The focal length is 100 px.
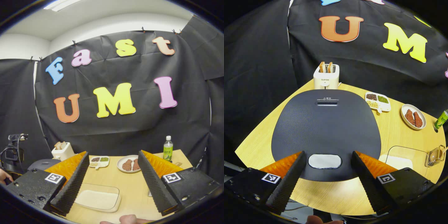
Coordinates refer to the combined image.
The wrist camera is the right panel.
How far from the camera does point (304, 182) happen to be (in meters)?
0.211

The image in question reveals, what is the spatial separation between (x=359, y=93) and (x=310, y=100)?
408 mm

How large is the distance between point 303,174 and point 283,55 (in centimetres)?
85.6

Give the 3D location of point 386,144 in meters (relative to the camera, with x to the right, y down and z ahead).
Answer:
(0.193, 0.137, 0.325)

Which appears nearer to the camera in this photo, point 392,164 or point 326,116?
point 326,116

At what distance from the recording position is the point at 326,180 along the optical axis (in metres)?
0.115

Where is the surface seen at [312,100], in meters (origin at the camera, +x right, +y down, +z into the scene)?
(-0.056, -0.030, 0.227)

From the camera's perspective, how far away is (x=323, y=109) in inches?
8.24

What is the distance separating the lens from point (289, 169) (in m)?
0.085

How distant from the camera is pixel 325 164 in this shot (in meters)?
0.134

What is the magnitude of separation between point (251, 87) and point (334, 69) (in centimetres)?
60.3

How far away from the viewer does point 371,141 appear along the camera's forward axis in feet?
0.545

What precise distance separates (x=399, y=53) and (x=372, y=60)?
208 mm

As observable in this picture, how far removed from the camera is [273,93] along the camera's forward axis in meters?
0.693

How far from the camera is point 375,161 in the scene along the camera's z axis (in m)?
0.110

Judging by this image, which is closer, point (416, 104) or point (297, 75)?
point (416, 104)

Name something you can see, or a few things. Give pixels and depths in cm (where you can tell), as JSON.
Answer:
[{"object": "rice cooker", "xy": [326, 124], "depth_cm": 18.5}, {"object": "wire chopstick holder", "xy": [435, 155]}, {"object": "plate", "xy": [413, 116], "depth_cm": 43.3}, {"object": "wooden table", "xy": [407, 137], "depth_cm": 34.8}, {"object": "green bottle", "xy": [443, 118]}, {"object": "toaster", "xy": [326, 77], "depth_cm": 38.7}]
